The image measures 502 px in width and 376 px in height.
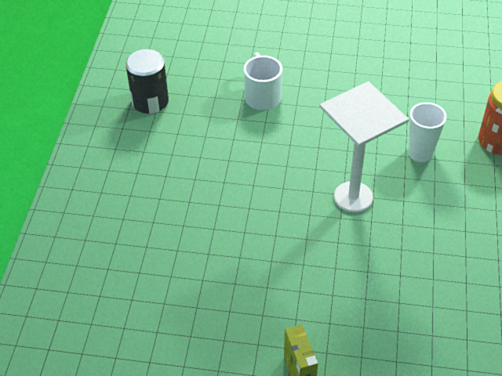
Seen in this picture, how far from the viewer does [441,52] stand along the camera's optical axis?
183.8 centimetres

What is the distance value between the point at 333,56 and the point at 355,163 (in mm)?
408

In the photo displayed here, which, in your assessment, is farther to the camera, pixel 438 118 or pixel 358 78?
pixel 358 78

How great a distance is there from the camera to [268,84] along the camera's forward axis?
1.685m

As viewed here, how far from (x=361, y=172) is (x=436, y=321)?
28.6 centimetres

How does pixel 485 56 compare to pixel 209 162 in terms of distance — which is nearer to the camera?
pixel 209 162

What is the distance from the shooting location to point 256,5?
6.394 ft

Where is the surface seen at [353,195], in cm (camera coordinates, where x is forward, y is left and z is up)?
(156.5, -18.3, -1.3)

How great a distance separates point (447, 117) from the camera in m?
1.716

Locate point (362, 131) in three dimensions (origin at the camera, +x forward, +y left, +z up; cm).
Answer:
(138.8, -17.7, 9.0)

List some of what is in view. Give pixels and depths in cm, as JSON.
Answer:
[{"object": "box", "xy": [299, 352], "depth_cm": 128.4}, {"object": "cup", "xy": [425, 130], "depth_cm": 156.3}]

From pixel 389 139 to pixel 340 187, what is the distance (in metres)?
0.163

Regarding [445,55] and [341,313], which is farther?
[445,55]

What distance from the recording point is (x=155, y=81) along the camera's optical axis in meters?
1.668

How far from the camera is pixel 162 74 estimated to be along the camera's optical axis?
1.675m

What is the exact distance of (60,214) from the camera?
1.571 metres

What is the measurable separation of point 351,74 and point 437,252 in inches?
18.44

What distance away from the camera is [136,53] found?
5.521 ft
